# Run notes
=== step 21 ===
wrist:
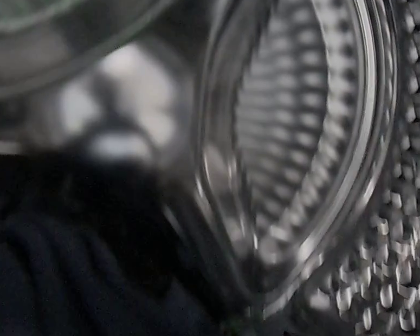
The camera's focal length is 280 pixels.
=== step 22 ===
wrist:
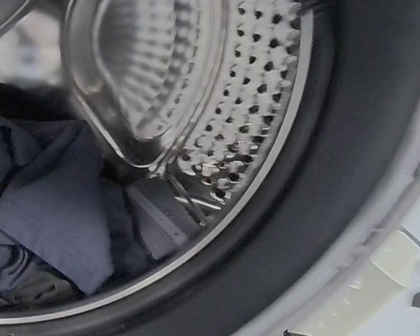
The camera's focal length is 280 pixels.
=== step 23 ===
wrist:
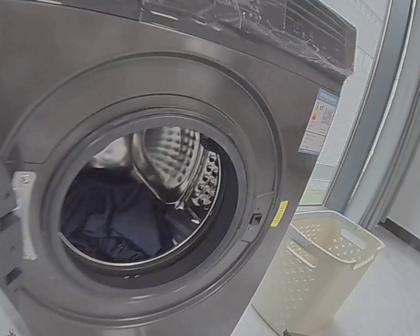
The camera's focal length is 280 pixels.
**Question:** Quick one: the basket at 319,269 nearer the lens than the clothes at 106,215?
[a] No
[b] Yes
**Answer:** [a] No

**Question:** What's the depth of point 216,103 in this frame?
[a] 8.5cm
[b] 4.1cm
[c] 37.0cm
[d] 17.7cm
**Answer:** [c] 37.0cm

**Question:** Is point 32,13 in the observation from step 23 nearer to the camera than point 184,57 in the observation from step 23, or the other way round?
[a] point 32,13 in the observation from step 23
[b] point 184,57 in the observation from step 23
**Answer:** [a] point 32,13 in the observation from step 23

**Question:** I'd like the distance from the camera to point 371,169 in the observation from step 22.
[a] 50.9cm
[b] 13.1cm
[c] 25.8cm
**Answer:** [b] 13.1cm

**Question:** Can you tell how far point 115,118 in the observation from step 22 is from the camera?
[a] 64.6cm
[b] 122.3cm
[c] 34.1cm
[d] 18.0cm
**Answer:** [c] 34.1cm

